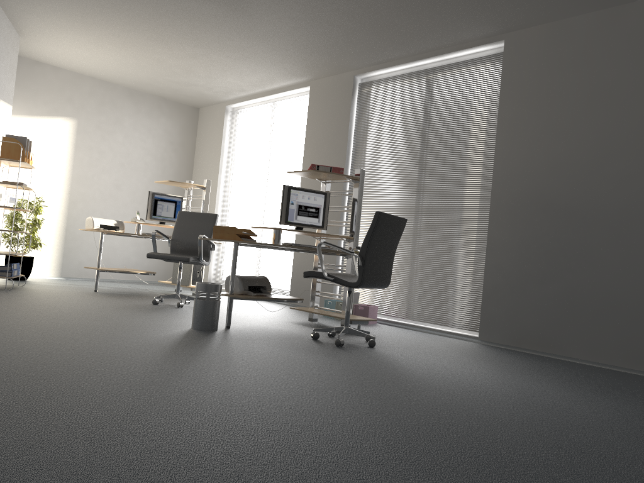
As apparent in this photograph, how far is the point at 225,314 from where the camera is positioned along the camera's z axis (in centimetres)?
559

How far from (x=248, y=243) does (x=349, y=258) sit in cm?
128

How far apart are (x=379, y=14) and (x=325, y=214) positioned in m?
1.95

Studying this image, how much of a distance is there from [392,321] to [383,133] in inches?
85.8

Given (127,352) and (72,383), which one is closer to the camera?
(72,383)

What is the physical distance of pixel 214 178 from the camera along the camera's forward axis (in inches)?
351

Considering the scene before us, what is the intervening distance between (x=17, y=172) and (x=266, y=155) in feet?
11.2

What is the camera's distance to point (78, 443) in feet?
5.72

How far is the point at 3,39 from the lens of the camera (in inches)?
242

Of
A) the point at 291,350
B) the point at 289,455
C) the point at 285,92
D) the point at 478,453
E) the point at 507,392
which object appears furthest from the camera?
the point at 285,92

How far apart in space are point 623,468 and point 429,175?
13.9 ft

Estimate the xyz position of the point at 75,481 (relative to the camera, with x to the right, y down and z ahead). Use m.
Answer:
(-0.65, 0.63, 1.47)

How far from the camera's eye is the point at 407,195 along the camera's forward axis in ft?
20.2

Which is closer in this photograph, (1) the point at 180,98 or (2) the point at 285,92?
(2) the point at 285,92

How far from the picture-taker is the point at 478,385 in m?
3.27

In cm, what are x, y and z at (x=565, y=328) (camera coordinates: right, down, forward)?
(206, 74, 473)

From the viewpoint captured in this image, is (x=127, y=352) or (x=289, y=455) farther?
(x=127, y=352)

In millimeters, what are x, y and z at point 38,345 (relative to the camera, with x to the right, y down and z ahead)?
(-1619, 595, 3186)

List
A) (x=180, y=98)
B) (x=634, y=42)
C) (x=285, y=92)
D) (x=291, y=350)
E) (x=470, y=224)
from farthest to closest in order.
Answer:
(x=180, y=98)
(x=285, y=92)
(x=470, y=224)
(x=634, y=42)
(x=291, y=350)

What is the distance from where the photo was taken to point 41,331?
3.66 metres

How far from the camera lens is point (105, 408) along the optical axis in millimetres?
2131

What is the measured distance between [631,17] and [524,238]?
2.00m

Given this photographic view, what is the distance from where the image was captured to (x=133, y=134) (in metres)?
8.68
